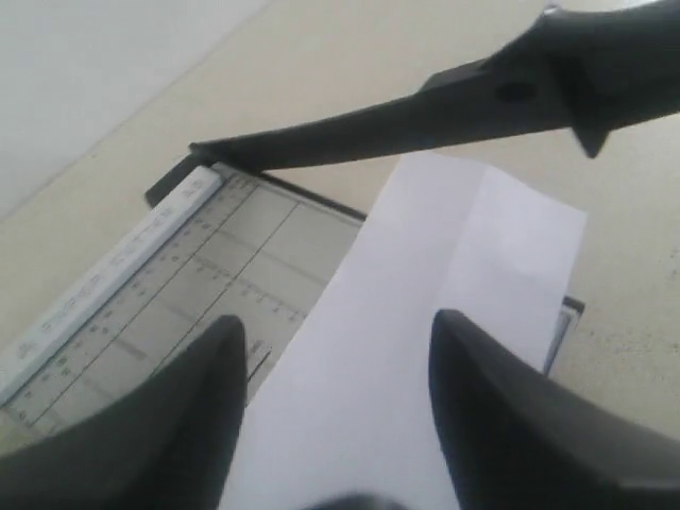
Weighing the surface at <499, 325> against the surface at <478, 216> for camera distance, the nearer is the surface at <499, 325>.
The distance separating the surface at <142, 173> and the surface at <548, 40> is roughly 31.7 centimetres.
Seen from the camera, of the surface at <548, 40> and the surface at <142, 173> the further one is the surface at <142, 173>.
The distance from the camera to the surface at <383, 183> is 34.9 centimetres.
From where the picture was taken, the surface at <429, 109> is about 19.7 centimetres away.
